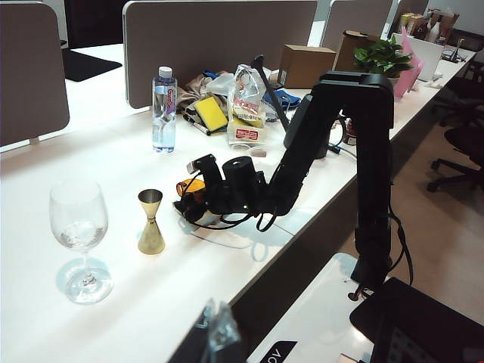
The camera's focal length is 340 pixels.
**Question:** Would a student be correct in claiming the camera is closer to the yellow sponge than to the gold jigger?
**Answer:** No.

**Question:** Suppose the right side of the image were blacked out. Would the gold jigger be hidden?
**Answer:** No.

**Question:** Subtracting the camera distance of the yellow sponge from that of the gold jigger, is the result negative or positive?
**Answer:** Negative.

